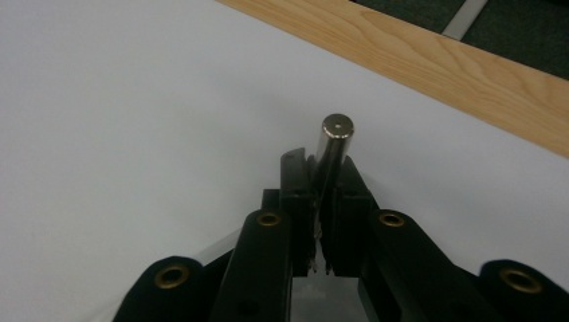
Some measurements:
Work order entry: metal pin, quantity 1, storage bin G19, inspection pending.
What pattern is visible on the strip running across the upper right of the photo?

The strip shows a light brown wood grain pattern.

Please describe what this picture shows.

A black two-fingered gripper holds a shiny metal cylinder above a pale surface that has a wooden edge.

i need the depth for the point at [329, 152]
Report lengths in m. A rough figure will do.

0.08 metres

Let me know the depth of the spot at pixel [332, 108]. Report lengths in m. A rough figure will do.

0.14 metres

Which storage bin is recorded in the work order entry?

Bin G19

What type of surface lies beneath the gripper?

A plain, pale, flat surface

